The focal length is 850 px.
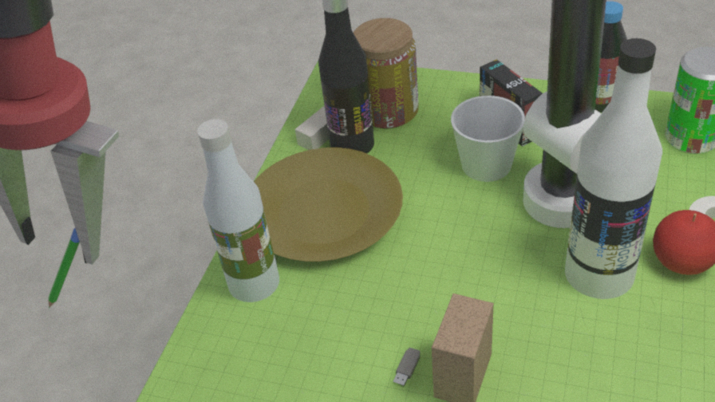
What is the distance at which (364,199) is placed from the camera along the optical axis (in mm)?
1060

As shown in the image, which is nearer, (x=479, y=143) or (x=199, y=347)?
(x=199, y=347)

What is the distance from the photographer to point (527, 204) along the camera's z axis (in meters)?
1.01

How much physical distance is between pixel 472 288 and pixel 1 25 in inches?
23.93

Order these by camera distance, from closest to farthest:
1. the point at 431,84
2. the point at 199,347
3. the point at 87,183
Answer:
the point at 87,183 < the point at 199,347 < the point at 431,84

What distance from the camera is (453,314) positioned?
2.683 ft

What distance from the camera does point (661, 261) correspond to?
925mm

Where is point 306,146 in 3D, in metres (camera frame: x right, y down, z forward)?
(-0.068, -0.073, 1.140)

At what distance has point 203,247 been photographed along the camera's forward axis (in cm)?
209.4

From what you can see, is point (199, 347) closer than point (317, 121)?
Yes

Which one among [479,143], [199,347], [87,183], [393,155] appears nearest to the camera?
[87,183]

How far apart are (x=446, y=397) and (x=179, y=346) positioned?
29.8cm

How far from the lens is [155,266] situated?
6.774 feet

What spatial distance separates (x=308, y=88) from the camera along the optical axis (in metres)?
1.24

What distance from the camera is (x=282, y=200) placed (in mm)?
1071

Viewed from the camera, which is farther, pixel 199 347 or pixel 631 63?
pixel 199 347

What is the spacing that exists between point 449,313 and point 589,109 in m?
0.27

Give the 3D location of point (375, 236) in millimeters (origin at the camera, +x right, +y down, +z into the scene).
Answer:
(21, 42, 994)

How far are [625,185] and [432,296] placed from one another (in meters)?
0.25

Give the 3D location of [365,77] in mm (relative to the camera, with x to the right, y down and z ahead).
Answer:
(9, -153, 1052)

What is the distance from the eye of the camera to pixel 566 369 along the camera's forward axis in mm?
864

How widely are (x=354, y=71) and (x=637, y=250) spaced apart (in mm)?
390

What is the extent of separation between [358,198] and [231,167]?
255 millimetres
